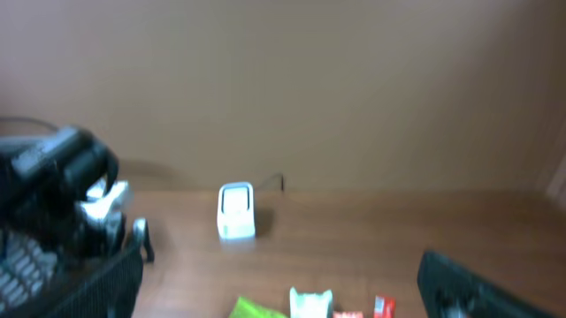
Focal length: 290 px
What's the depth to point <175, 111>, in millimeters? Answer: I'd say 769 millimeters.
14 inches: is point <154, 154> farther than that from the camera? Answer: yep
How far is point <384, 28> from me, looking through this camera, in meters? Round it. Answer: Its depth is about 0.60 meters.
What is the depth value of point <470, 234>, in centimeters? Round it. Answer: 64 centimeters or so.
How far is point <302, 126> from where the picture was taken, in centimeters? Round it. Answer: About 75 centimeters.
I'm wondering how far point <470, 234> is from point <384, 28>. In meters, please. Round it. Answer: About 0.50 meters apart.
